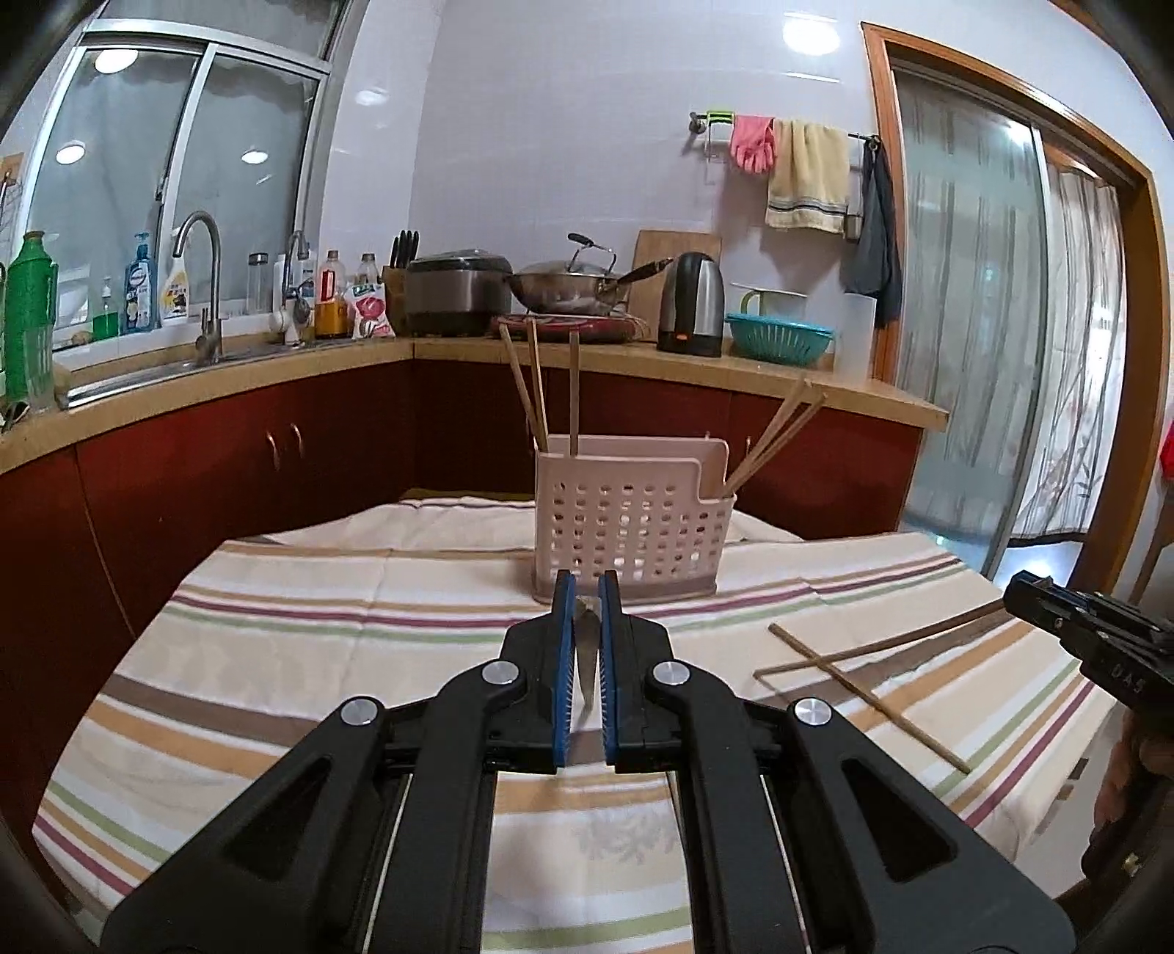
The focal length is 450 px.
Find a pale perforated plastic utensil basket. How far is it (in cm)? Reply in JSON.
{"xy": [637, 508], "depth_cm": 38.4}
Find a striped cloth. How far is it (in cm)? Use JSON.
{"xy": [283, 627], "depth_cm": 32.1}
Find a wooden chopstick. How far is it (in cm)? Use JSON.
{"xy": [870, 697], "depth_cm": 28.3}
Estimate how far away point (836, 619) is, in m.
0.39
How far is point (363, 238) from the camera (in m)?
1.33
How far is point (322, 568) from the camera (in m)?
0.42
